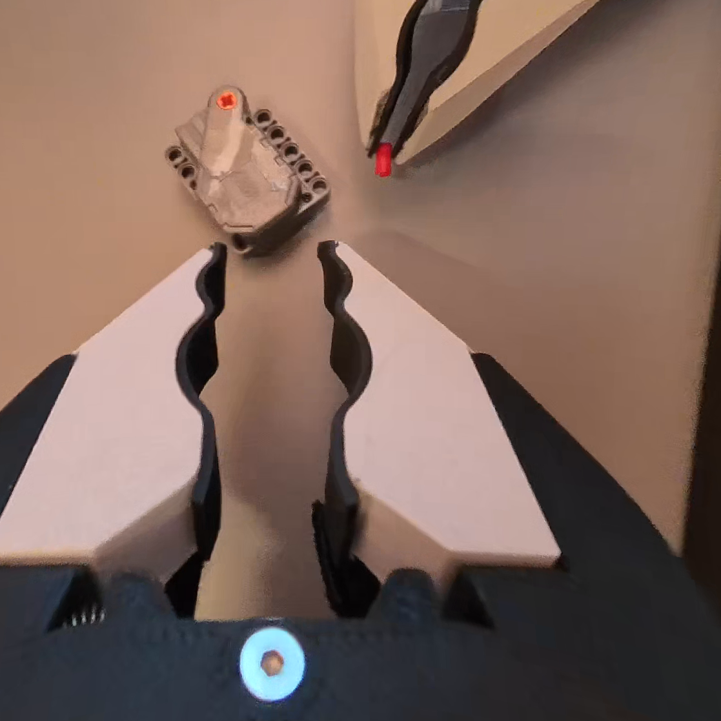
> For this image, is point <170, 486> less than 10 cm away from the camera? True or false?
true
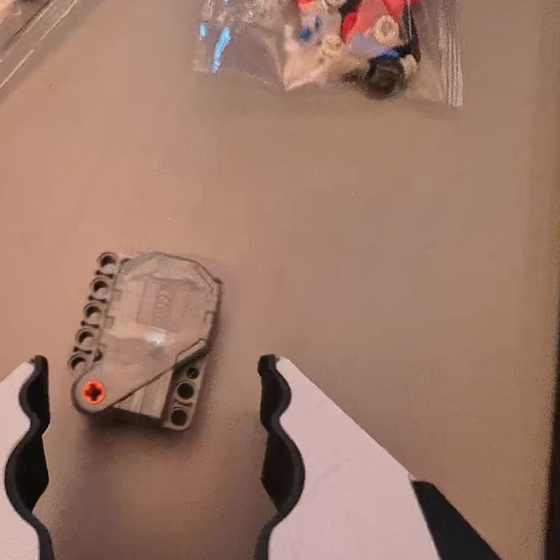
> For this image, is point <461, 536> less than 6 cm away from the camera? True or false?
false
